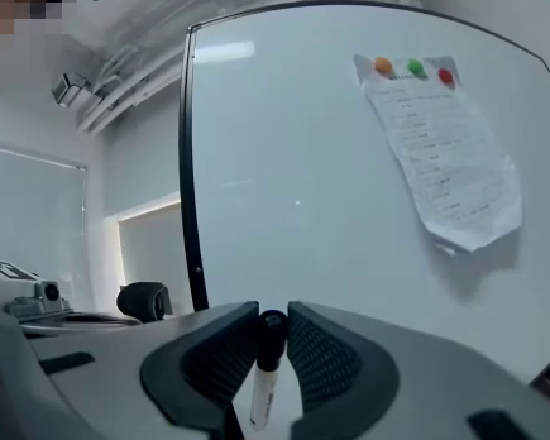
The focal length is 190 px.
**Question:** What's the depth of the spot at <129, 305> in this frame in metres? Tell me briefly.
**Answer:** The depth of the spot at <129, 305> is 0.656 m.

**Question:** Depth of the spot at <406, 105> from the viewer in metres? Tell me briefly.
**Answer:** In this image, the depth of the spot at <406, 105> is roughly 0.203 m.

**Question:** Please report the distance between the lens and the whiteboard @ <344, 196>. I need it in metres. Tell me briefly.
**Answer:** From where the picture was taken, the whiteboard @ <344, 196> is about 0.207 m away.

**Question:** How far does the spot at <348, 267> lie from the point of view of this shot in metres? Tell me briefly.
**Answer:** The spot at <348, 267> lies at roughly 0.200 m from the camera.

